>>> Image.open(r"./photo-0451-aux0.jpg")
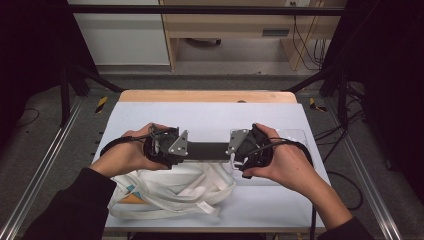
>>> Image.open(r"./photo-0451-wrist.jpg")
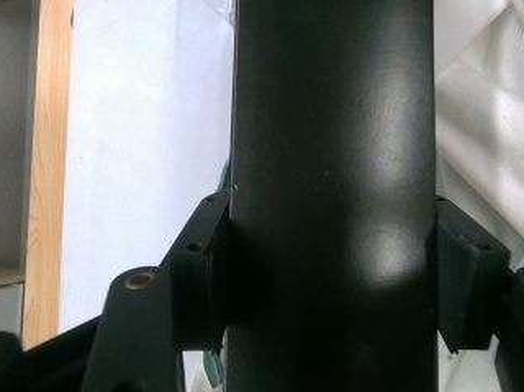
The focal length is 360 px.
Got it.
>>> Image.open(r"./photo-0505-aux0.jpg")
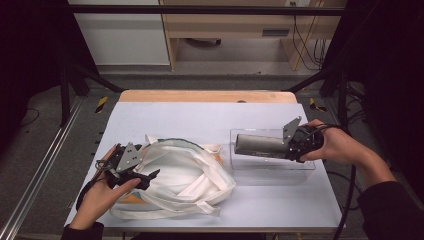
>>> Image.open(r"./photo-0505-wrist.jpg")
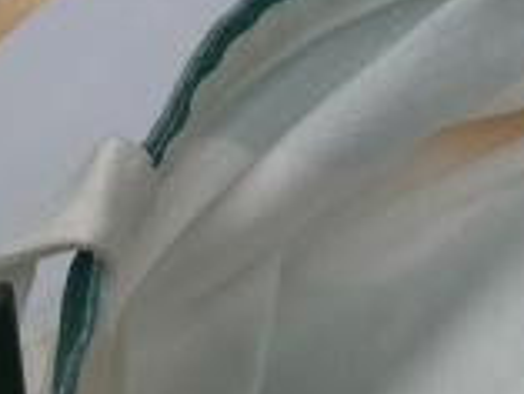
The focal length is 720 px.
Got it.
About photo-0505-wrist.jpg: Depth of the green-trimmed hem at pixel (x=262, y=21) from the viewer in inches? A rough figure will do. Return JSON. {"estimate_in": 7}
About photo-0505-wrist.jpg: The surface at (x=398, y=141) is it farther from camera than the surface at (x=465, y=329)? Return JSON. {"estimate": false}
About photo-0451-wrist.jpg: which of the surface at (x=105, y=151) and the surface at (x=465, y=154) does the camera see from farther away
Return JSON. {"estimate": "surface at (x=105, y=151)"}
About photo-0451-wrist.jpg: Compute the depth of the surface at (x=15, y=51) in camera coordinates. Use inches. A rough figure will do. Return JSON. {"estimate_in": 58}
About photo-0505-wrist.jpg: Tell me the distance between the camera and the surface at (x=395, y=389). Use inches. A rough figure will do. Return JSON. {"estimate_in": 8}
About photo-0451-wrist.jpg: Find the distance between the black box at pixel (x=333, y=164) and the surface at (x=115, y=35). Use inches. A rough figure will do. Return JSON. {"estimate_in": 14}
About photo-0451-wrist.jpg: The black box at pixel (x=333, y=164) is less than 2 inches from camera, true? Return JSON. {"estimate": false}
